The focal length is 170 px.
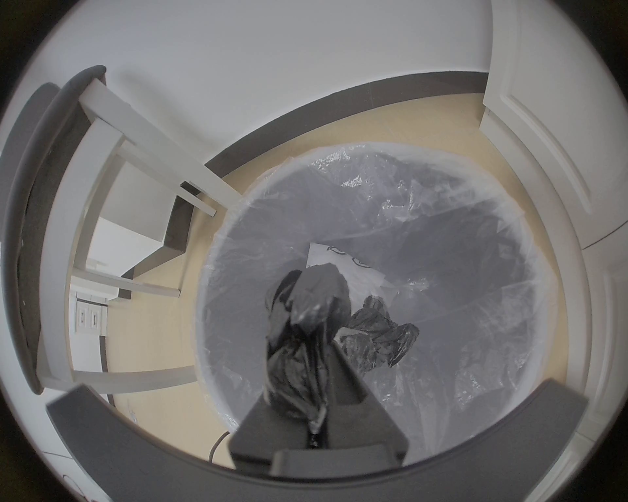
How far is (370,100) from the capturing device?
40.5 centimetres

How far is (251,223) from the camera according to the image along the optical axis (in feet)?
0.43

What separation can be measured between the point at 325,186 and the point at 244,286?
0.11m

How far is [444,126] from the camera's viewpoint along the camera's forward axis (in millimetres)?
326

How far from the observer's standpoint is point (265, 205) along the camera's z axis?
0.13 meters

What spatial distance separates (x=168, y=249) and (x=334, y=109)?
0.76 m

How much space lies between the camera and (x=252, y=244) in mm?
139

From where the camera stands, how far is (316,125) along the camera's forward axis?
480 mm

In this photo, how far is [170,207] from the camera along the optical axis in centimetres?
53.3

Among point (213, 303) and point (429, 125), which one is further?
point (429, 125)

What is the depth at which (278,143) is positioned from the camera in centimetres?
52.6

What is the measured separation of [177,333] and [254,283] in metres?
0.60

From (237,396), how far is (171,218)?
69.9 cm

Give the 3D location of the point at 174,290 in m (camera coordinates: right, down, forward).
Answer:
(-0.504, 0.140, 0.499)

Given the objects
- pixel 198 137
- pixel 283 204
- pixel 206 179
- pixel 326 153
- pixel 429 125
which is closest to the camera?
pixel 326 153

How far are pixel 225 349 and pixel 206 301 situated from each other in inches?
1.68

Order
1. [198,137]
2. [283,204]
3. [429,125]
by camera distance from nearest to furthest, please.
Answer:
[283,204]
[429,125]
[198,137]

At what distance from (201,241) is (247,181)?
268 mm

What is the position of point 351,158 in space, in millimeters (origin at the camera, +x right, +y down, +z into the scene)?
(24, -60, 100)

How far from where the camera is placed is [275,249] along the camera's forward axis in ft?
0.51

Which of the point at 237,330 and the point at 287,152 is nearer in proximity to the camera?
the point at 237,330

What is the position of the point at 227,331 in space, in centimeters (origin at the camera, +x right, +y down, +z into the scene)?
(-7.2, 6.7, 12.5)

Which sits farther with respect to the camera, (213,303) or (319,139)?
(319,139)
